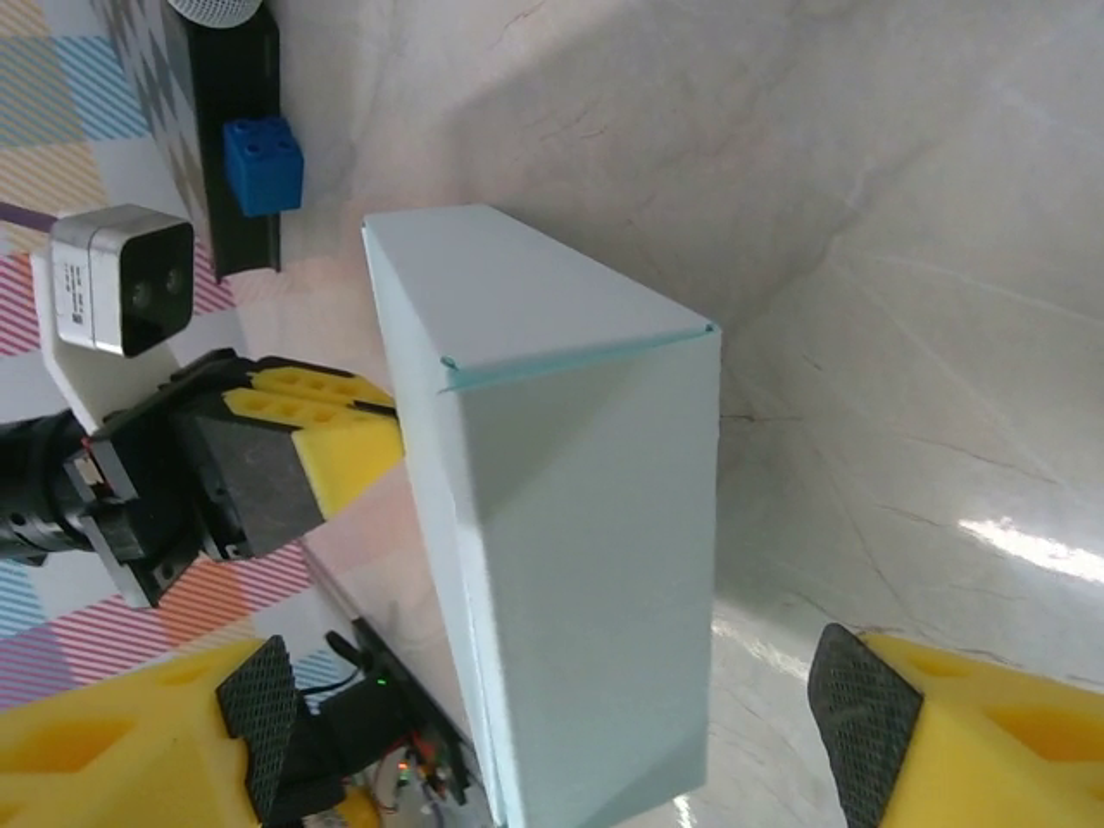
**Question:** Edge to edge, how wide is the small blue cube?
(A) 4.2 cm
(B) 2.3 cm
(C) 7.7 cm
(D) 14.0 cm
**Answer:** A

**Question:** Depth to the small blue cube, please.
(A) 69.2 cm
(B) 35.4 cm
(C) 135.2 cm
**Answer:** B

